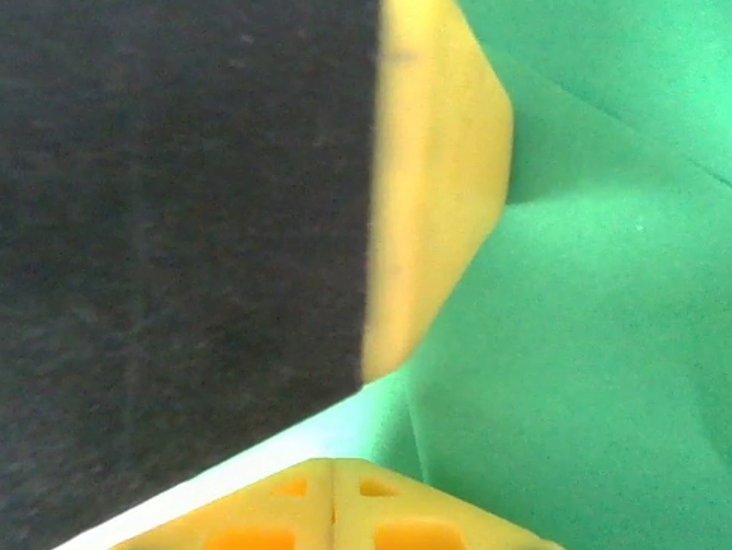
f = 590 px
<question>Camera-to-paper at (634, 348) range in millimeters? Digits only.</question>
<answer>75</answer>
<question>what is distance of the spot at (680, 434) to the camera
[millimeters] Digits only.</question>
<answer>74</answer>
<question>Camera distance of the spot at (136, 356) in millimeters? Digits only.</question>
<answer>34</answer>
<question>What depth would a depth sensor at the camera report for the spot at (393, 481) in millimeters? Digits only.</question>
<answer>81</answer>
